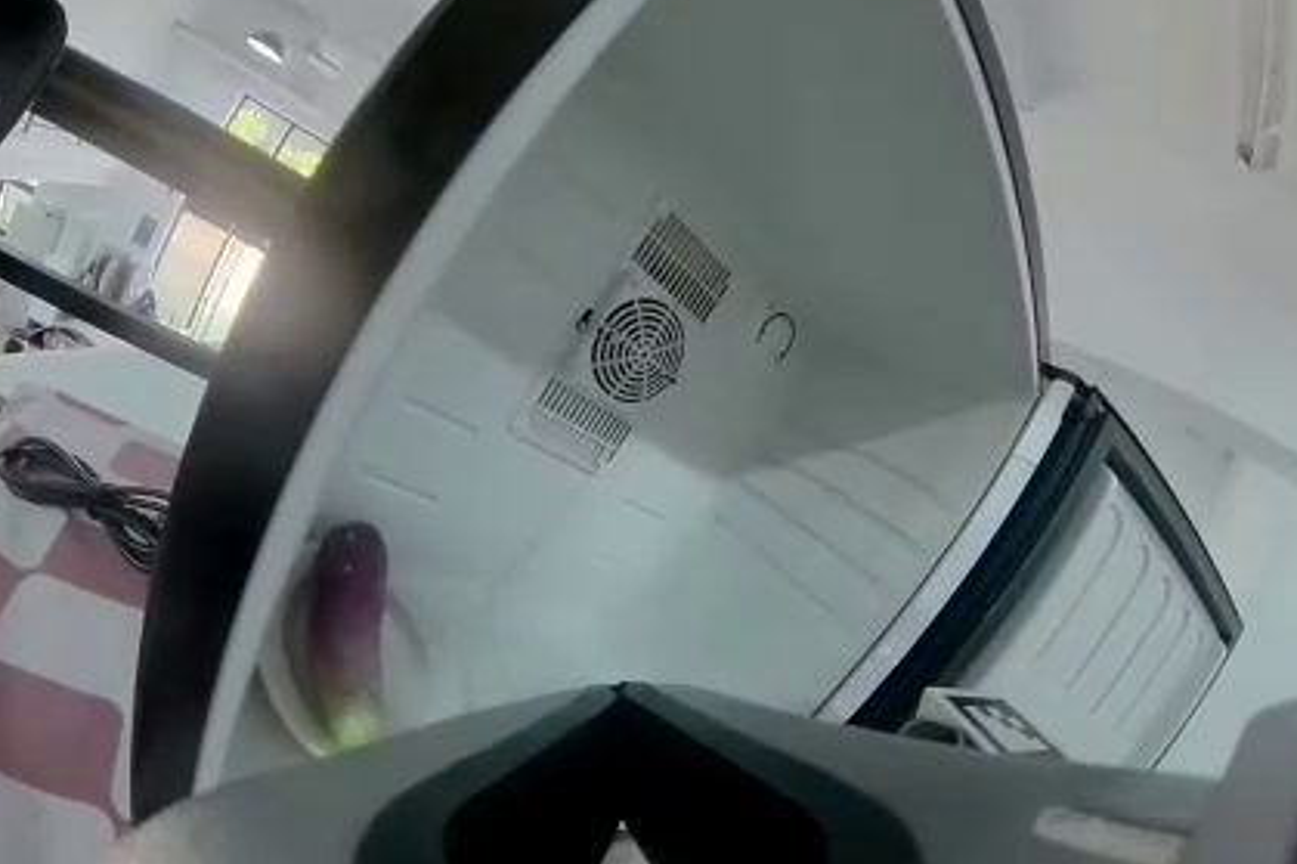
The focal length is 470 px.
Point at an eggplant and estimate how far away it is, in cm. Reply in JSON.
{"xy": [354, 654], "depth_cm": 25.8}
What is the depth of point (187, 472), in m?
0.08
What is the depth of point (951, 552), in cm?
30.1
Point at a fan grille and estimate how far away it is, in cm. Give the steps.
Location: (642, 342)
Edges: (637, 298), (637, 404)
Size in the image = 404 - 298 = 106 px
Real size ≈ 8.4 cm
Distance from the camera = focal length × real size / size in the image = 470 × 8.4 / 106 = 37.2 cm
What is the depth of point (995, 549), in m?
0.28
